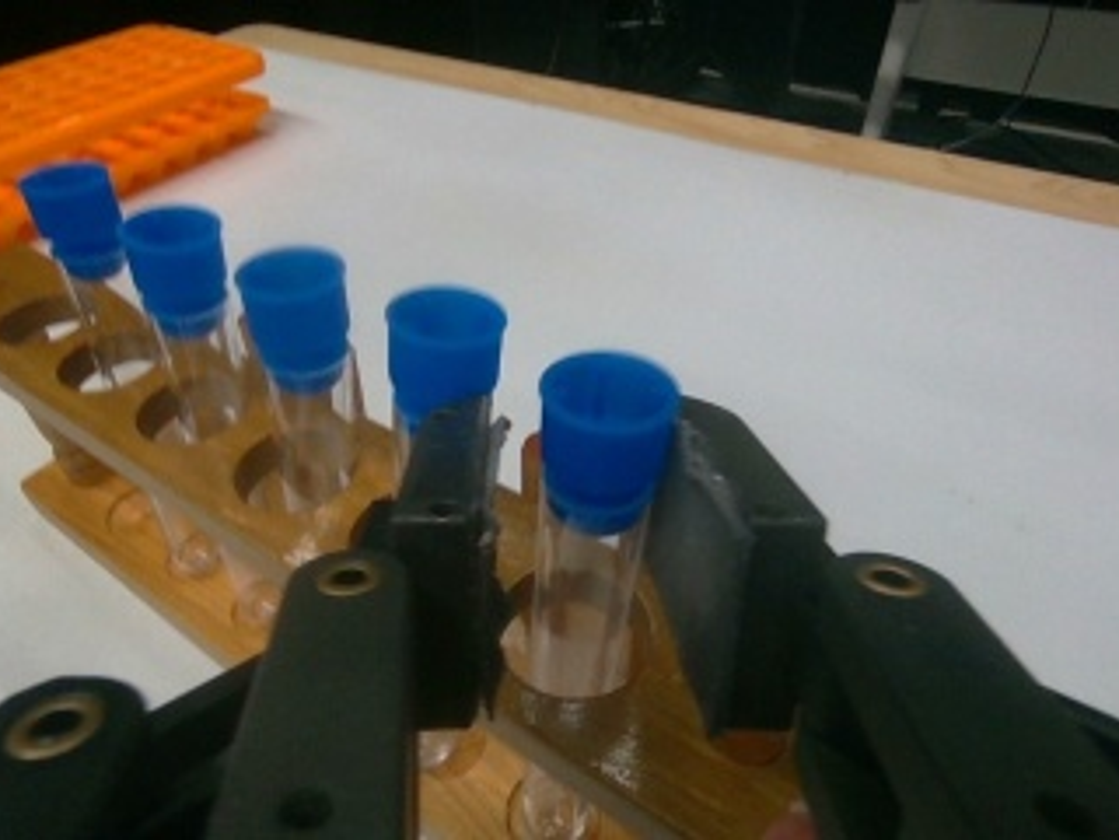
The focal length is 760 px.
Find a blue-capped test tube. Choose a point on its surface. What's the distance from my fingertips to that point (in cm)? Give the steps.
Where the fingertips would meet: pixel (558, 463), depth ≈ 11.2 cm
Blue-capped test tube: pixel (291, 278), depth ≈ 11.6 cm
Ahead = object depth - fingertip depth = 11.6 - 11.2 = 0.4 cm
Right of the fingertips ≈ -4.0 cm
Down from the fingertips ≈ -2.8 cm
Total distance = √(ahead² + right² + down²) = √(0.4² + (-4.0)² + (-2.8)²) = 4.9 cm
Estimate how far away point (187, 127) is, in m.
0.437
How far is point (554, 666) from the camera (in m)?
0.091
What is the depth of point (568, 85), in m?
0.571
